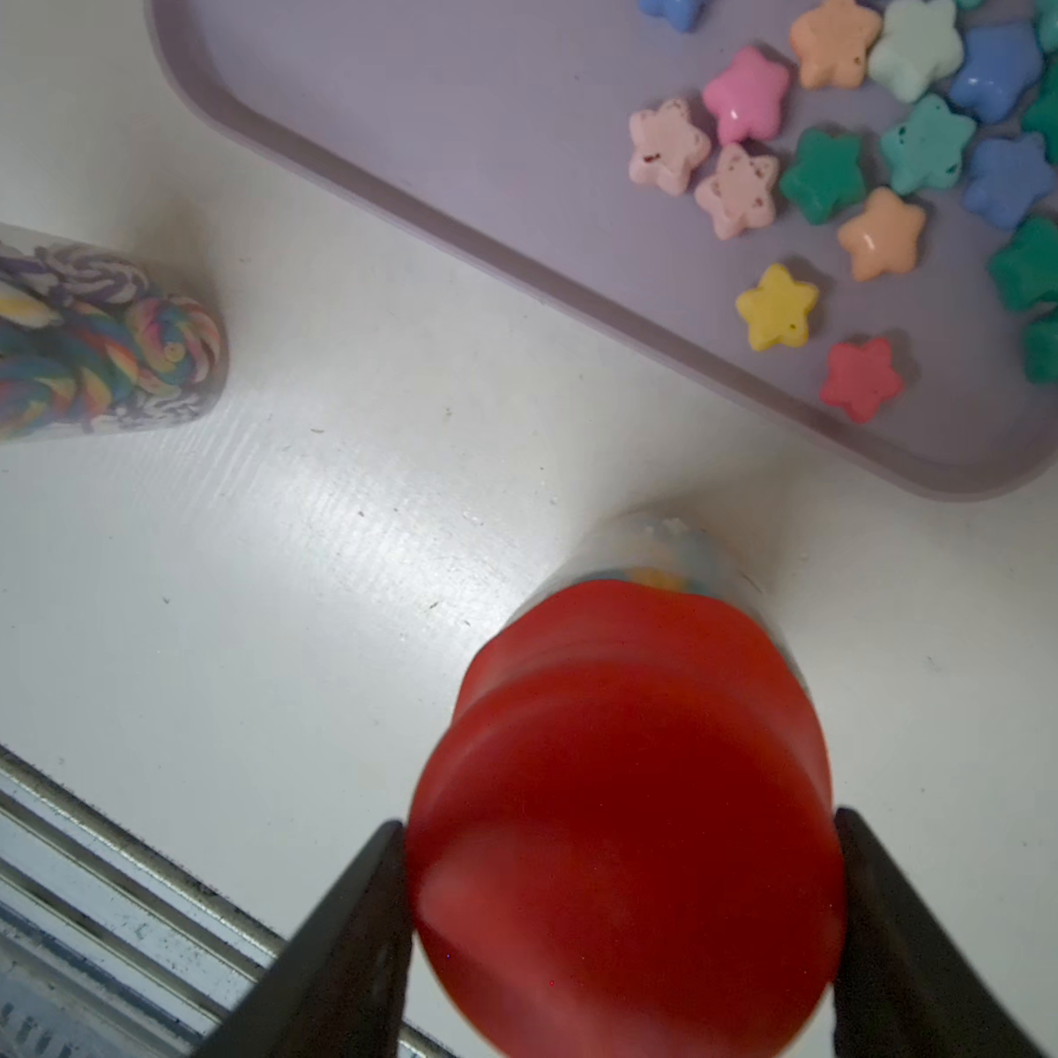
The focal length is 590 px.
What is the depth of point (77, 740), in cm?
24.5
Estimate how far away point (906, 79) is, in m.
0.166
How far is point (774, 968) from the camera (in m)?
0.073
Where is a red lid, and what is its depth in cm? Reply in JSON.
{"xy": [627, 857], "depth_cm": 7.2}
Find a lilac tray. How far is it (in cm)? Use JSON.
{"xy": [451, 108], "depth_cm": 18.5}
